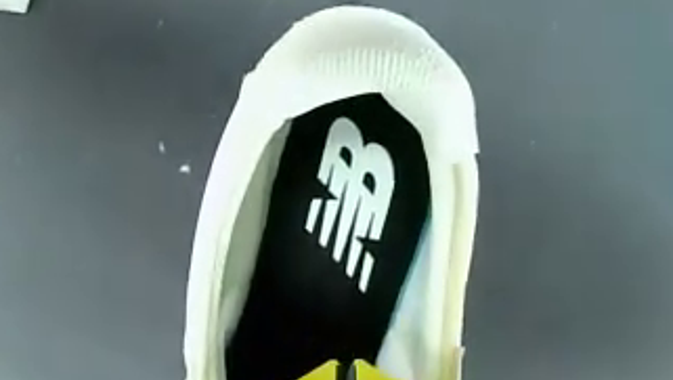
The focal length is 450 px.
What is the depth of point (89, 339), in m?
0.198
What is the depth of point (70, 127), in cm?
18.4
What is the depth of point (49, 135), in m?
0.183
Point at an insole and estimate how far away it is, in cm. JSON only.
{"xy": [349, 208], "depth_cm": 15.9}
